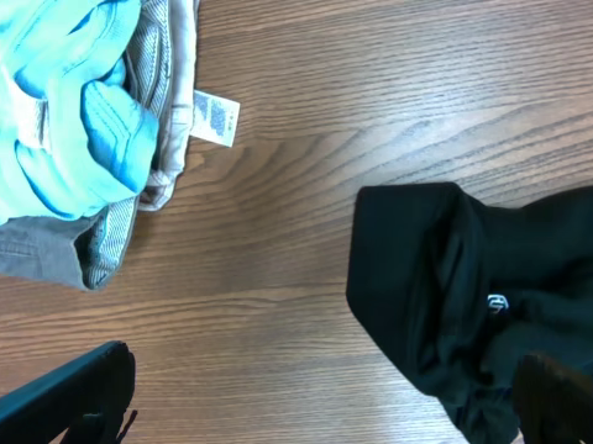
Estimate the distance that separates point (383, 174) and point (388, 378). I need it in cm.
17.9 centimetres
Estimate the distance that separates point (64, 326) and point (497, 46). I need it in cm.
44.2 centimetres
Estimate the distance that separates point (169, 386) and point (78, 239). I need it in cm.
16.9 centimetres
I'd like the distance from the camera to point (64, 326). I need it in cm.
38.3 centimetres
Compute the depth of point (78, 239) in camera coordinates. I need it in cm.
28.9 centimetres
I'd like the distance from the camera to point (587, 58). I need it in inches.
11.3 inches
